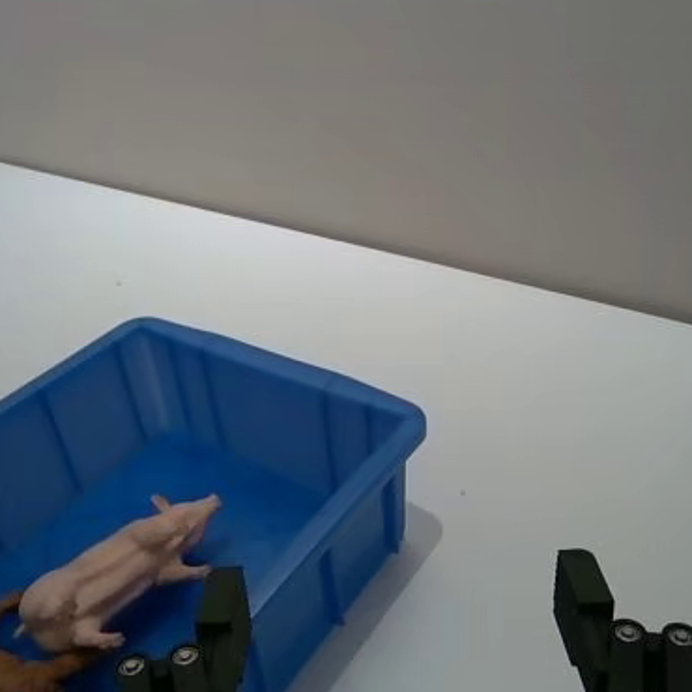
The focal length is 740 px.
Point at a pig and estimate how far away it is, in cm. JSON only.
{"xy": [113, 569], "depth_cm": 29.5}
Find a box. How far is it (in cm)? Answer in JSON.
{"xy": [292, 378], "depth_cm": 34.3}
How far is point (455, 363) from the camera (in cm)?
46.6
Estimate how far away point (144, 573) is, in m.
0.30
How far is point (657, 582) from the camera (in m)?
0.33
